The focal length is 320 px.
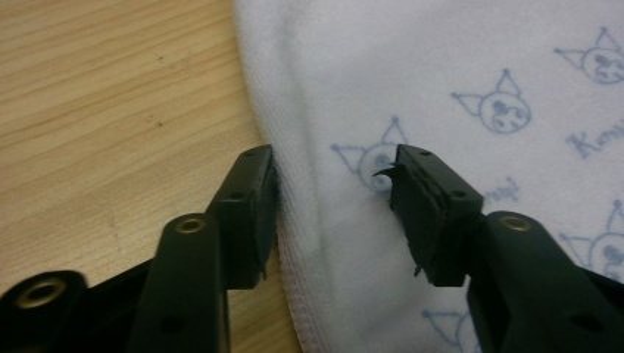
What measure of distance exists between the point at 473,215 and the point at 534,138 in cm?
6.4

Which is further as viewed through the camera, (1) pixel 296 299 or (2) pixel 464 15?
(2) pixel 464 15

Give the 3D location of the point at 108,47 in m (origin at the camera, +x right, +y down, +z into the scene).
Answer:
(-0.085, -0.054, 0.131)

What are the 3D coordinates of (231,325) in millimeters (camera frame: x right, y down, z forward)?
(-25, 46, 99)

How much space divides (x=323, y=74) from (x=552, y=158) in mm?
85

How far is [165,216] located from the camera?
0.11 metres

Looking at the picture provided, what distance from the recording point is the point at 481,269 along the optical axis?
6.6 cm

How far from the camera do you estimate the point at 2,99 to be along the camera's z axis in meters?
0.12

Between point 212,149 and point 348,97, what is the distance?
0.05 m

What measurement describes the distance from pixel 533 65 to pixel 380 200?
0.09 meters

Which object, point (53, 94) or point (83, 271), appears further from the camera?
point (53, 94)

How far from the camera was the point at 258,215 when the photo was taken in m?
0.07

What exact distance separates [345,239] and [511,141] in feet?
0.23

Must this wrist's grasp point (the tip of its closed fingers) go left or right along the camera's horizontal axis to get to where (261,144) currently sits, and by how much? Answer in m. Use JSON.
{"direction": "left", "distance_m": 0.027}

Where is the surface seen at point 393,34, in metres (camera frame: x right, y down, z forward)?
(0.033, -0.057, 0.127)

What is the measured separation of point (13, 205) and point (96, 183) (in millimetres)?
27

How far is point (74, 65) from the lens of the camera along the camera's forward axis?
12.8 centimetres

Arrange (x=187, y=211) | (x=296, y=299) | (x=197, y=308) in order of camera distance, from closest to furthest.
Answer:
1. (x=197, y=308)
2. (x=296, y=299)
3. (x=187, y=211)

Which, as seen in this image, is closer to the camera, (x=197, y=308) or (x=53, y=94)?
(x=197, y=308)

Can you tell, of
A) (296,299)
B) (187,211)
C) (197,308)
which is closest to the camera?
(197,308)

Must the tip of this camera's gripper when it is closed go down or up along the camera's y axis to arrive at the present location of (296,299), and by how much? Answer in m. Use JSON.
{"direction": "down", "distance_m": 0.032}

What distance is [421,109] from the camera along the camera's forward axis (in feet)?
0.38

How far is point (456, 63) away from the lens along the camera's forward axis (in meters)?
0.12

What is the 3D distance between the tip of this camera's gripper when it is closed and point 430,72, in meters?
0.06

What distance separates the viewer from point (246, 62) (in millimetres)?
115

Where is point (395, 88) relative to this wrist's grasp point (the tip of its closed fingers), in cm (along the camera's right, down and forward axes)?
(2.1, -3.5, 0.7)

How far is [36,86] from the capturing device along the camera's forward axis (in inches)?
4.87
